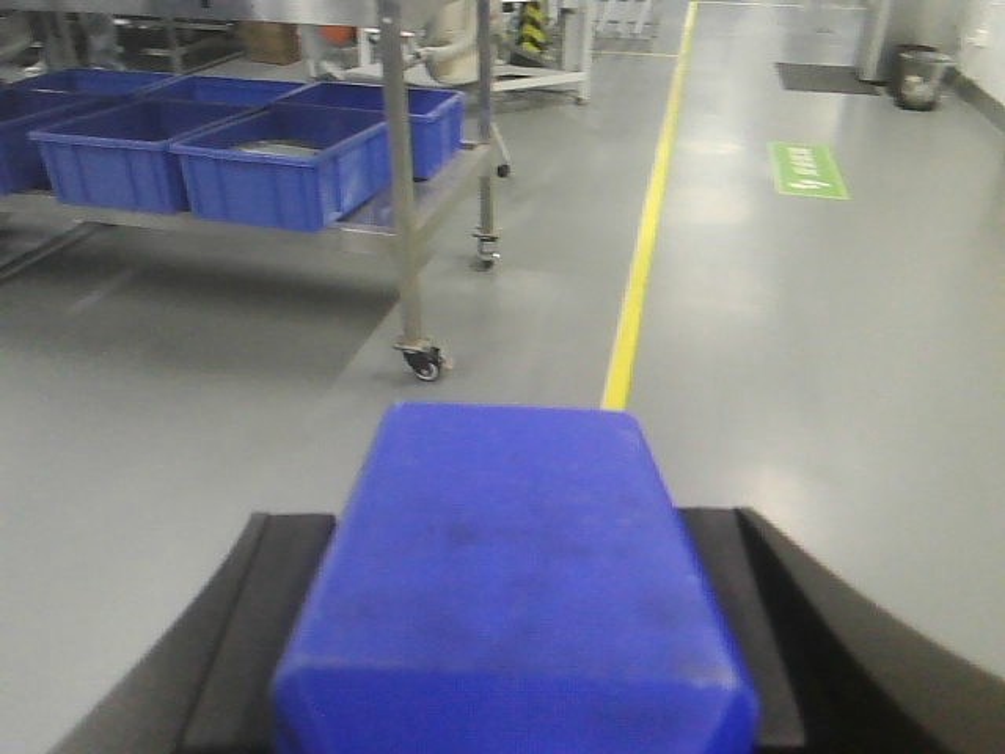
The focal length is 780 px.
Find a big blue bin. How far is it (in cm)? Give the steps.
Position in the image: (511, 600)
Opposite edges: (316, 578), (705, 578)
Size in the image = 705 - 316 = 389 px
Physical size ≈ 4.2 cm
Distance from the camera = focal length × physical size / size in the image = 780 × 4.2 / 389 = 8.4 cm
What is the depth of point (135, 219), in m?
1.826
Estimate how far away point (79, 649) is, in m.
1.264
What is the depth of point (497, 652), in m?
0.074
